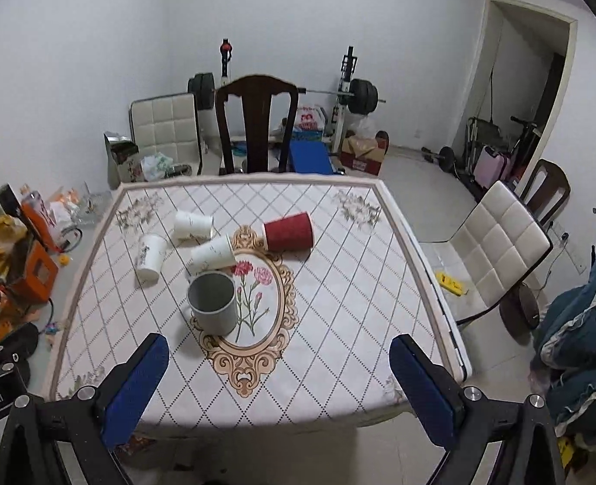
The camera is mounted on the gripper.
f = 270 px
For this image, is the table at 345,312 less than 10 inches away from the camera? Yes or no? no
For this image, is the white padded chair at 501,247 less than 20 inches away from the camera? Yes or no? no
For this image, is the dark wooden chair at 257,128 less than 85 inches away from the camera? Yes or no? yes
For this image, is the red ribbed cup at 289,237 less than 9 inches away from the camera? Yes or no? no
